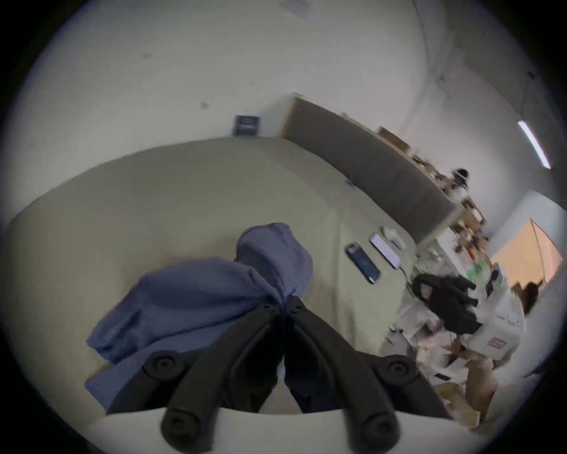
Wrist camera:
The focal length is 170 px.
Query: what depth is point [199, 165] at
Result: That's 56.9cm.
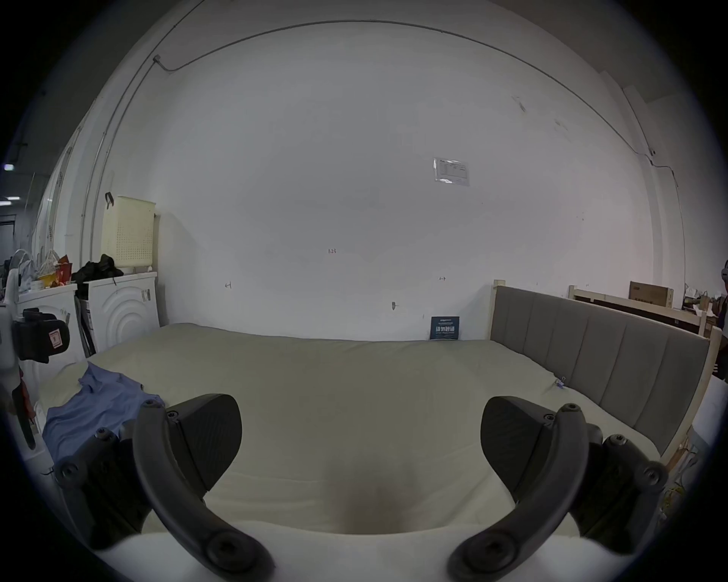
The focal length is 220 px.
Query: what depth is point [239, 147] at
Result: That's 103.8cm.
